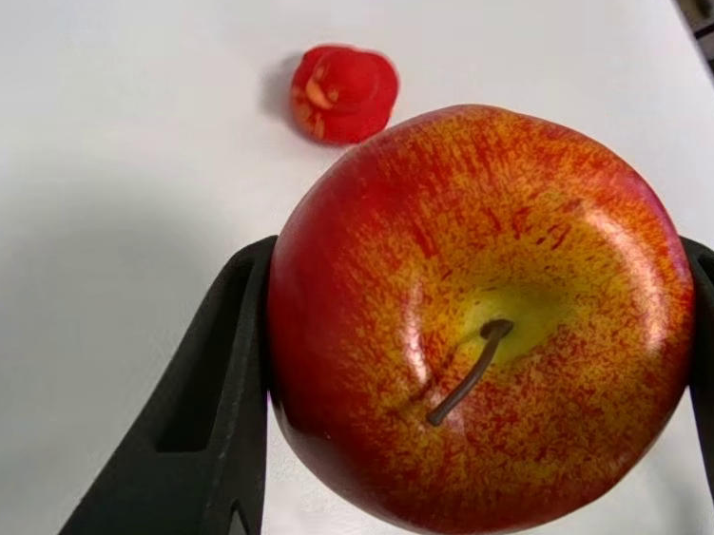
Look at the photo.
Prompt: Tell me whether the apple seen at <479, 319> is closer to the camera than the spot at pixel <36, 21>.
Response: Yep.

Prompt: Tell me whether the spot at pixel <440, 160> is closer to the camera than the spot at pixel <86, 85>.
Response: Yep.

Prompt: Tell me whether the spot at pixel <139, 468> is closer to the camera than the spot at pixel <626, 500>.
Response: Yep.

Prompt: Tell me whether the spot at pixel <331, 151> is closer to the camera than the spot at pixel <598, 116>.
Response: Yep.

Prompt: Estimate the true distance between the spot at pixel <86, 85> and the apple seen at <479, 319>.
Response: 21.3cm.

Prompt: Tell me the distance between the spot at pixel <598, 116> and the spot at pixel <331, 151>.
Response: 19.2cm.

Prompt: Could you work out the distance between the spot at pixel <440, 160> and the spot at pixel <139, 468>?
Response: 5.7cm.

